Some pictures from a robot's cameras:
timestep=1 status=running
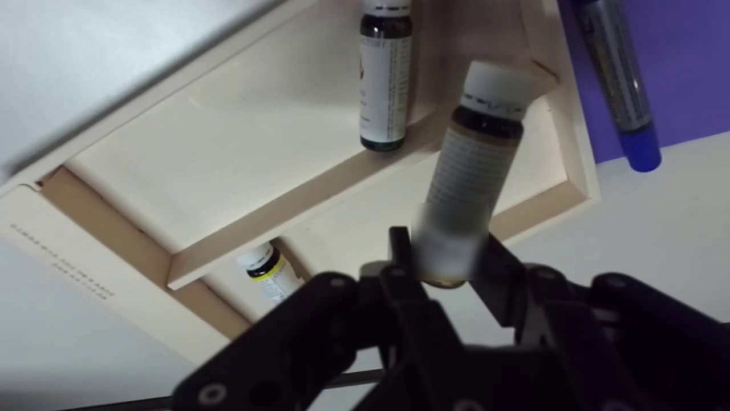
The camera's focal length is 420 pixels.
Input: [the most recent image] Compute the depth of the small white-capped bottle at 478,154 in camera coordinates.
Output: 14.2 centimetres
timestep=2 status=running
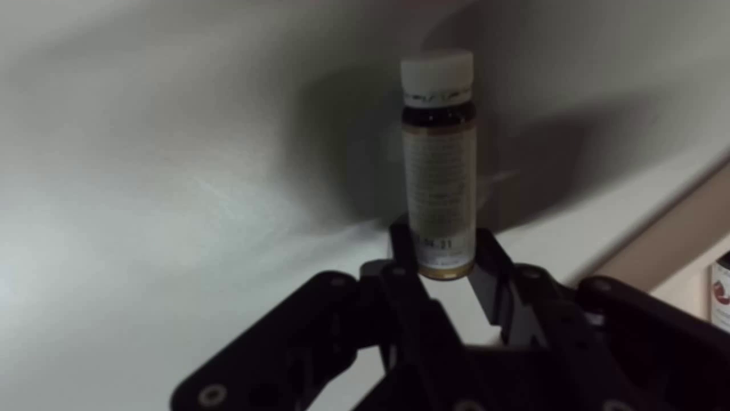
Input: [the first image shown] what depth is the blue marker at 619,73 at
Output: 20.7 centimetres
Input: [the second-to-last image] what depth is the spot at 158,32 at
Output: 19.1 centimetres
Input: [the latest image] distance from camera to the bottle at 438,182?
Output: 13.5 centimetres
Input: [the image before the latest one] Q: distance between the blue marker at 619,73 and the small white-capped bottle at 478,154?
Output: 11.8 centimetres
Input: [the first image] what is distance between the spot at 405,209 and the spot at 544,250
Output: 12.4 centimetres
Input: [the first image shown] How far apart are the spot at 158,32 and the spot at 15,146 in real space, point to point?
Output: 9.6 centimetres
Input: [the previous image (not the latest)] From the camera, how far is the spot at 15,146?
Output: 20.9 centimetres
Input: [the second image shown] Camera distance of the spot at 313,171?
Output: 15.4 centimetres
